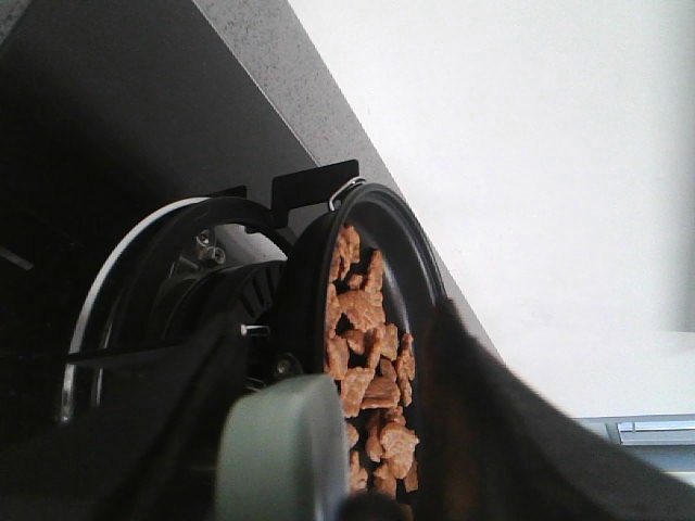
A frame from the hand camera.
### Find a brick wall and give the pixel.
not visible

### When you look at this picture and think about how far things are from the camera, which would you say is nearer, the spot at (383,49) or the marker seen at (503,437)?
marker not visible

### Give me the range from the camera to the spot at (307,493).
7.3cm

### Locate any meat and estimate the distance from the camera (centimetres).
(368,359), 22.7cm

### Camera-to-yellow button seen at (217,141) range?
no yellow button in this image

